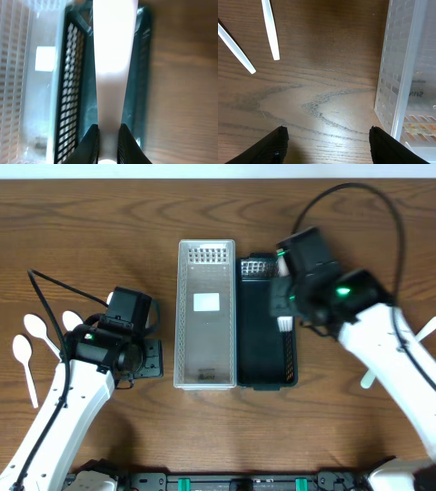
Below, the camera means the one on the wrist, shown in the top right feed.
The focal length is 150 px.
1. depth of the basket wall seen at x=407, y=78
0.122 m
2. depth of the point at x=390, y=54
0.169 m
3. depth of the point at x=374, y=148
0.085 m
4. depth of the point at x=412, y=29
0.116 m
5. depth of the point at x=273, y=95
0.212 m
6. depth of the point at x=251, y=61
0.200 m
